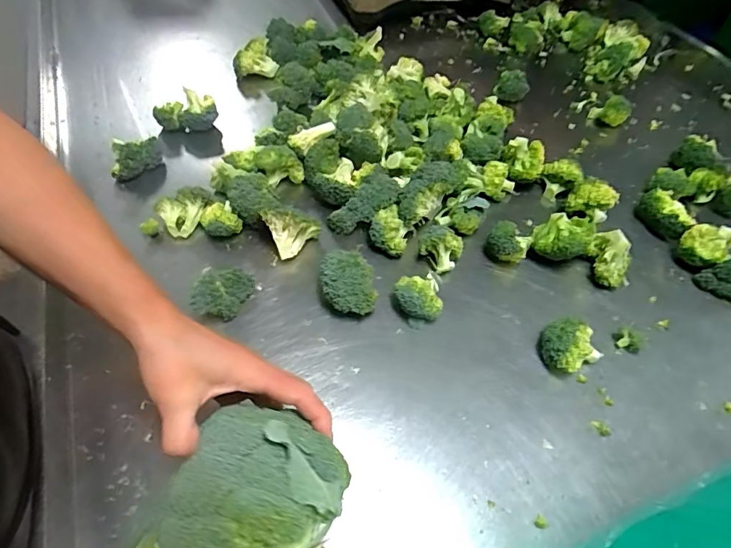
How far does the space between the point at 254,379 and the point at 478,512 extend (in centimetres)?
22.0

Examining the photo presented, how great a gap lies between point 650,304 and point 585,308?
0.076 m

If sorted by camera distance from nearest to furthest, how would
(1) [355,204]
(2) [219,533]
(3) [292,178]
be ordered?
(2) [219,533]
(1) [355,204]
(3) [292,178]

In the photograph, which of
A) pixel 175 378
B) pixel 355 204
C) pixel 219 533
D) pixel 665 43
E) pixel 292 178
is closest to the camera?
pixel 219 533

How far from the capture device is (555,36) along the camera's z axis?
90.0 centimetres

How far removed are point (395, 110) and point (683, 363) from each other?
0.451 m

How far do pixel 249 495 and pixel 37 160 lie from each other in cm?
26.4

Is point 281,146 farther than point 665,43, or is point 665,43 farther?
point 665,43

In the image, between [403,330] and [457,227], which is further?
[457,227]

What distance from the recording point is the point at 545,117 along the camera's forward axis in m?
0.736

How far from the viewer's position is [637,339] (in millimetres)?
490

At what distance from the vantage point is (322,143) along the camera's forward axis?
0.582m

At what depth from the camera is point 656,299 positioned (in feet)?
1.782

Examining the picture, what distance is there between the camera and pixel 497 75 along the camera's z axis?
0.837 m

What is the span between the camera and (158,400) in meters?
0.299

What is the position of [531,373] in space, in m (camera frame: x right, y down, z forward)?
(0.167, 0.100, 0.479)

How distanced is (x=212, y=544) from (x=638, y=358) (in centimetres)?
43.9

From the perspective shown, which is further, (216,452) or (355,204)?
(355,204)

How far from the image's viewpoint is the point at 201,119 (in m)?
0.642

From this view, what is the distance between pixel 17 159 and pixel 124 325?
13.0cm

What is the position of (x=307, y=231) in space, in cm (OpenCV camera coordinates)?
(-6.5, -4.7, 53.0)

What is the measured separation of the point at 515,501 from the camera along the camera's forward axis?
39.9 centimetres

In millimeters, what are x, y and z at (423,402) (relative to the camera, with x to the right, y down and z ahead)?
(54, 121, 445)
